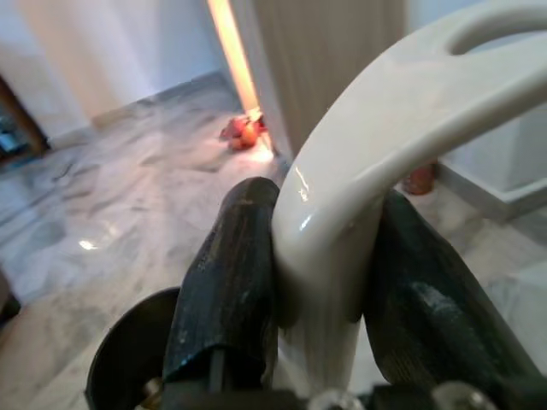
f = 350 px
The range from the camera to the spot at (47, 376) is 96 cm.
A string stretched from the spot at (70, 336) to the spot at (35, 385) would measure 14 cm.
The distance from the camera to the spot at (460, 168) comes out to 104 cm.
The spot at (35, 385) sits 95 cm from the camera.
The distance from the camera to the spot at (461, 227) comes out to 99 cm.
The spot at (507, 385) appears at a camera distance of 7 cm.
